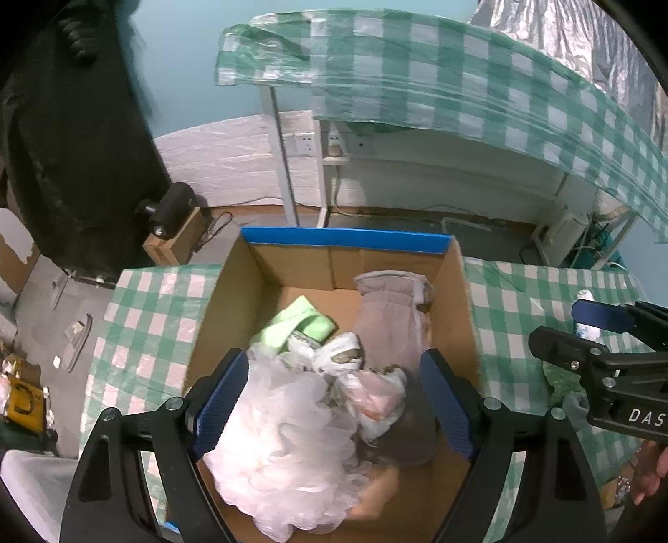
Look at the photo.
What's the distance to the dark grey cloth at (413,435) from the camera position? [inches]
about 8 in
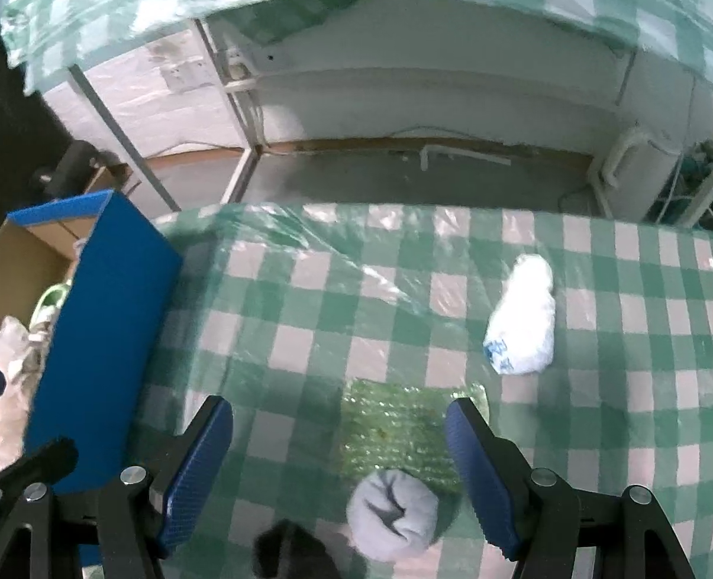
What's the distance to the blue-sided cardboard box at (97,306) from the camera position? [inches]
about 9 in
